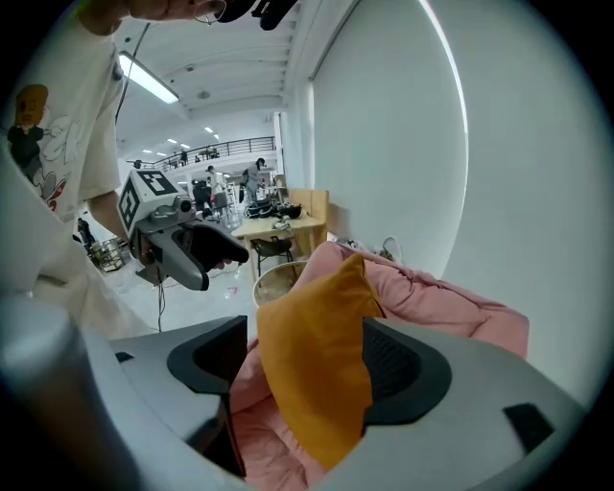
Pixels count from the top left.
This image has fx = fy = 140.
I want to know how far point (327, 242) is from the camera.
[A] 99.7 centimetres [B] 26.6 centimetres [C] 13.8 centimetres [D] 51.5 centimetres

[D] 51.5 centimetres

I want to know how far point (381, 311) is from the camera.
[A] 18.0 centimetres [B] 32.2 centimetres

[A] 18.0 centimetres

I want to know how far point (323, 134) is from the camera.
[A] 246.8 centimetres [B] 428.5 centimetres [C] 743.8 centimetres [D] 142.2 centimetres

[D] 142.2 centimetres

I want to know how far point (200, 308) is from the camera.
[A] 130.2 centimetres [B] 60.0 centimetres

[A] 130.2 centimetres

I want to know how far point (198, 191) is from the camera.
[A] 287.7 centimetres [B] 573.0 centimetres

[A] 287.7 centimetres

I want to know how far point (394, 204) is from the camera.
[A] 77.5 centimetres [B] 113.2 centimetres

[A] 77.5 centimetres

